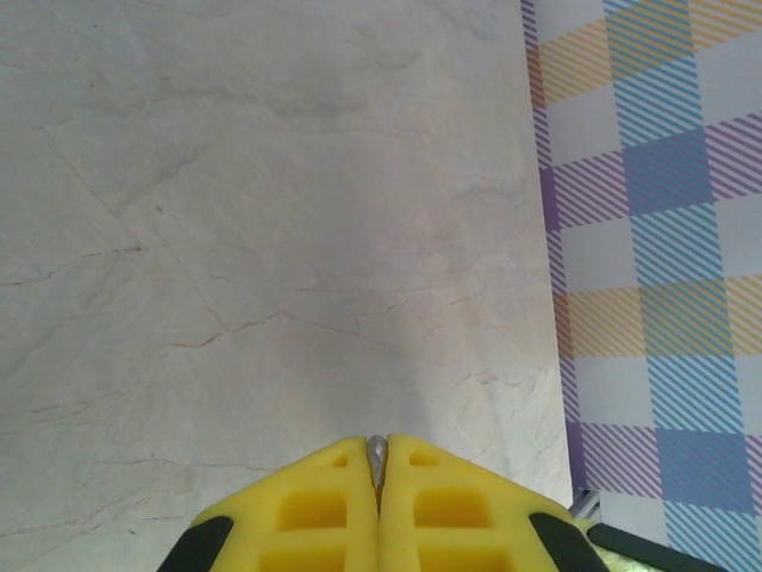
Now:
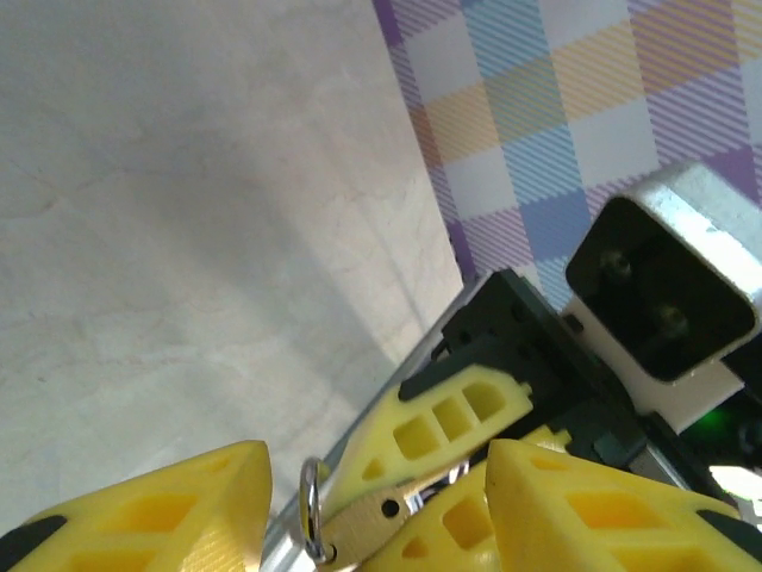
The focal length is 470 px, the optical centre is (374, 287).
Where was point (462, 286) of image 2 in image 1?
[572, 502]
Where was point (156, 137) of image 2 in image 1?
[325, 288]
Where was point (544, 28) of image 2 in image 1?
[721, 253]
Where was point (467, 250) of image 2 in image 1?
[581, 458]
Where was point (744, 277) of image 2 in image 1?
out of view
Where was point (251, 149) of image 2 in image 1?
[405, 314]
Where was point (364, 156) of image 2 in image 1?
[505, 338]
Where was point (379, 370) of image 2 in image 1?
out of view
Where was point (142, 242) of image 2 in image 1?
[279, 393]
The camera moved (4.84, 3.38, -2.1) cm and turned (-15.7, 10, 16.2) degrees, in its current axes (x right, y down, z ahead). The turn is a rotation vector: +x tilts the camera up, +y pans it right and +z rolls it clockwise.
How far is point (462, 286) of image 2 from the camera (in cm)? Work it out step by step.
Same point in image 1: (572, 502)
Lens distortion: small
Corrected for the turn = (572, 502) rotated by (15.7, -10, -16.2) degrees = (500, 310)
Parallax in x = 500 − 462 = 38 px
Pixels from centre = 500 − 374 = 126 px
Depth = (focal length × move right − pixels from centre × move ahead) ÷ parallax = (470 × 4.84 − 126 × (-2.1)) ÷ 38 = (2274.8 − (-264.6)) ÷ 38 = 2539.4 ÷ 38 = 66.8 cm
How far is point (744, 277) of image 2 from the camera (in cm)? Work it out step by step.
Same point in image 1: out of view, so can't triangulate
Estimated depth ≈ 9.5 cm
